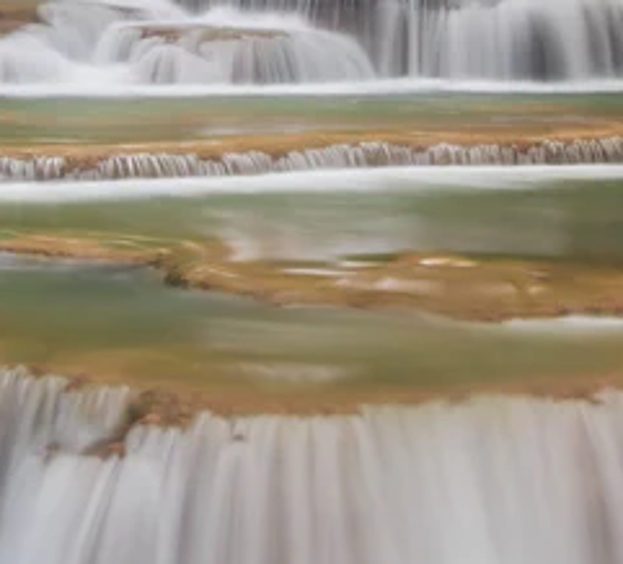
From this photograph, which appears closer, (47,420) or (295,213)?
(47,420)

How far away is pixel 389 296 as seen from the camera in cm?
506

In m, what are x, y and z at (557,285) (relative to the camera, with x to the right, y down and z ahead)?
(0.84, 0.01, 5.17)

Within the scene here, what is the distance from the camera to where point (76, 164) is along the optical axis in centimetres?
782

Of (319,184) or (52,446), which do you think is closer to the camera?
(52,446)

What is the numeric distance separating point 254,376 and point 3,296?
4.59ft

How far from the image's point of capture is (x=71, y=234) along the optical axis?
6.36 meters

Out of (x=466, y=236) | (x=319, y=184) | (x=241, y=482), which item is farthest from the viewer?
(x=319, y=184)

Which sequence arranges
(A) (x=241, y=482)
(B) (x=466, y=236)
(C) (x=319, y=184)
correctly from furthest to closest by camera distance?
(C) (x=319, y=184), (B) (x=466, y=236), (A) (x=241, y=482)

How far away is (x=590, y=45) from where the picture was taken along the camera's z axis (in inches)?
520

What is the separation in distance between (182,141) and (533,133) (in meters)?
2.03

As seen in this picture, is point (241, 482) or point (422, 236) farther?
point (422, 236)

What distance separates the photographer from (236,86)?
40.7 feet

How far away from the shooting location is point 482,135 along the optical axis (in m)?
8.59

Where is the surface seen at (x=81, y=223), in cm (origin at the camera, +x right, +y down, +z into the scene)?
(-100, -26, 665)

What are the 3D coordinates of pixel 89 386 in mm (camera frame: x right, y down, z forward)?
(-596, 279, 4117)

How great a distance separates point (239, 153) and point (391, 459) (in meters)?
4.27

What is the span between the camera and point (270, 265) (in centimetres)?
557

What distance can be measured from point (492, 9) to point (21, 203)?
724 cm

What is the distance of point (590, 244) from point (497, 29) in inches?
301

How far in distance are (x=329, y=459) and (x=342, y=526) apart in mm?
169

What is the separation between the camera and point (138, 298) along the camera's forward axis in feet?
17.0

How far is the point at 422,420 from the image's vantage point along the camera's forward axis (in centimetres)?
393
